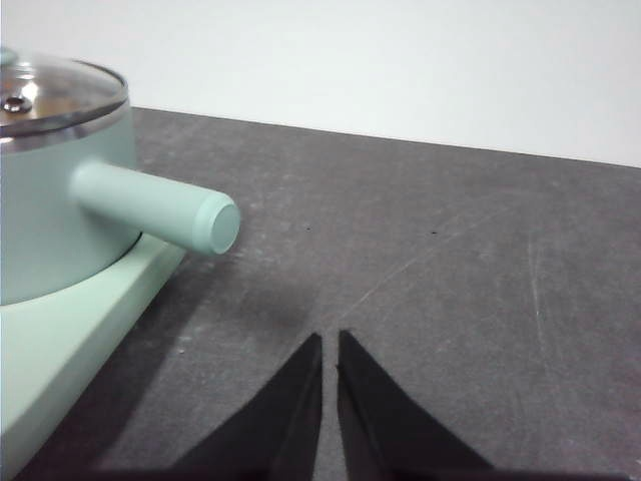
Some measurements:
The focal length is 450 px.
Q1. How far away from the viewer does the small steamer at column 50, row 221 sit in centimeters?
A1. I'd say 22.8 cm.

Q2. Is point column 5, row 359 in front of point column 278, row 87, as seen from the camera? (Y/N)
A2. Y

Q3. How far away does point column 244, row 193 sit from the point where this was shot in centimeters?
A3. 49.9 cm.

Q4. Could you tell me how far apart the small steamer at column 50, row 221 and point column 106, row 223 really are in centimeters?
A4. Somewhere around 3.0 cm.

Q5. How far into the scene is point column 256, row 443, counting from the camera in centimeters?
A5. Roughly 7.3 cm.

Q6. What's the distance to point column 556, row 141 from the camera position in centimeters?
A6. Depth: 68.9 cm.

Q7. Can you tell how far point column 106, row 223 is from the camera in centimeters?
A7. Estimated at 25.4 cm.

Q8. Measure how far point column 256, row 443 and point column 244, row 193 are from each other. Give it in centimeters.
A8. Just about 44.2 cm.

